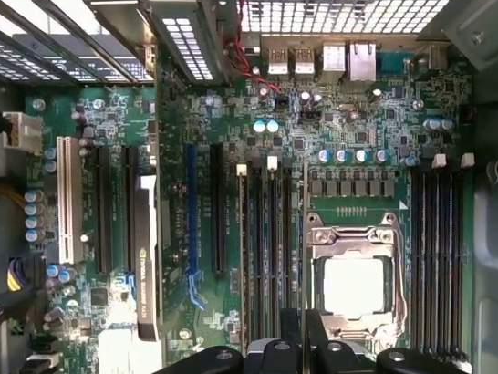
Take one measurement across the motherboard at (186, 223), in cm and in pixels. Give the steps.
Real size ≈ 31.7 cm
Opposite edges: (28, 240), (471, 193)
Size in pixels = √((471 - 28)² + (240 - 193)²) = 445 px
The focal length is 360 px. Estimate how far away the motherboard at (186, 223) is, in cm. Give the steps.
Distance from the camera = focal length · real size / size in pixels = 360 · 31.7 / 445 = 25.6 cm
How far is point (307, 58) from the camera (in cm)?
24.0
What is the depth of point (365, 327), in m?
0.259
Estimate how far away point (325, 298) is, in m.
0.255
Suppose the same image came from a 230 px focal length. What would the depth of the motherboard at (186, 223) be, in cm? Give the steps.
Distance from the camera = focal length · real size / size in pixels = 230 · 31.7 / 445 = 16.4 cm
